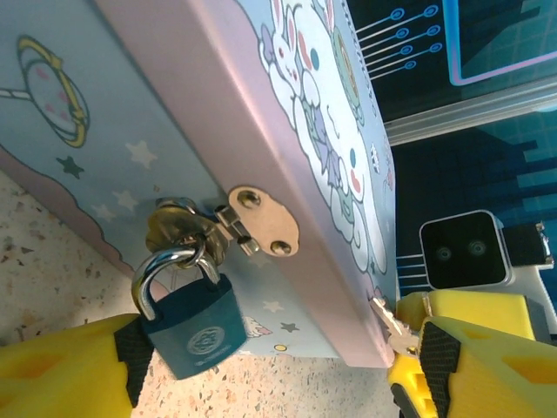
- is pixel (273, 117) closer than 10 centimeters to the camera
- Yes.
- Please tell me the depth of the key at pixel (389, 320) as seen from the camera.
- Its depth is about 11 centimeters.
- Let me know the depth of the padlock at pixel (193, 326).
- Roughly 8 centimeters.
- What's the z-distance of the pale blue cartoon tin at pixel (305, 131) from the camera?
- The camera is 7 centimeters from the pale blue cartoon tin at pixel (305, 131).
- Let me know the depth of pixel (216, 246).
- Pixel (216, 246) sits about 8 centimeters away.
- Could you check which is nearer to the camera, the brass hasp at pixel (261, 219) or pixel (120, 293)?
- Pretty sure it's the brass hasp at pixel (261, 219).
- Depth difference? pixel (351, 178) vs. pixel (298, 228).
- 3 centimeters more distance.
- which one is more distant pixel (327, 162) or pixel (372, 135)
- Pixel (372, 135), I'd say.
